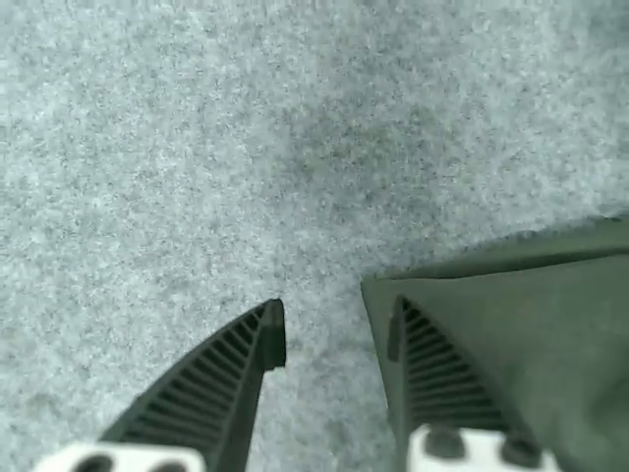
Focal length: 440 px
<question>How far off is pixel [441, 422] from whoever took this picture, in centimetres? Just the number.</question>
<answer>8.3</answer>
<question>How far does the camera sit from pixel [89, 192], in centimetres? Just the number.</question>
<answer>19.8</answer>
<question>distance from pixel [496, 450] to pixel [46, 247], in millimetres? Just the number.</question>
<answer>197</answer>
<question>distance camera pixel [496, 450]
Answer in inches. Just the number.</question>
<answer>2.9</answer>
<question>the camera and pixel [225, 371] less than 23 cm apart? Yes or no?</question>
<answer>yes</answer>
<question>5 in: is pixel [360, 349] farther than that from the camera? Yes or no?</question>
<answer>yes</answer>
